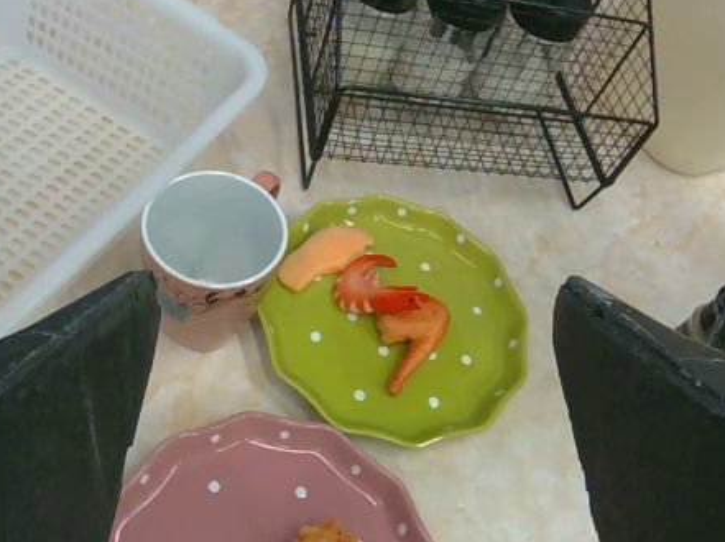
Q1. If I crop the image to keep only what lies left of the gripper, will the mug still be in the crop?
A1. Yes.

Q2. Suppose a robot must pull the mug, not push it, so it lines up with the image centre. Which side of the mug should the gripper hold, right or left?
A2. Right.

